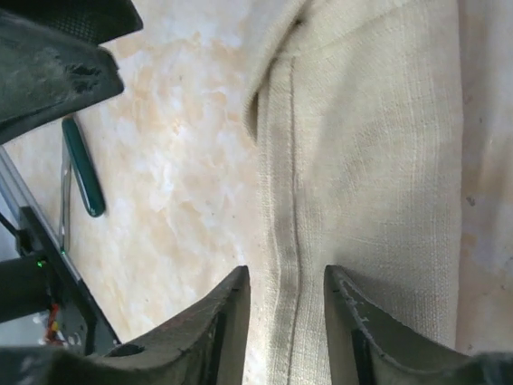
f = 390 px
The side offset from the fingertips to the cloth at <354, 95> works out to 0.9 inches to the right.
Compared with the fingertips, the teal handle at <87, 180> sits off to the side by 6.5 inches to the left.
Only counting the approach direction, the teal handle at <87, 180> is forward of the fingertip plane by 5.8 inches.
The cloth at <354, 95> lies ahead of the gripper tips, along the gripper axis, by 1.5 inches.
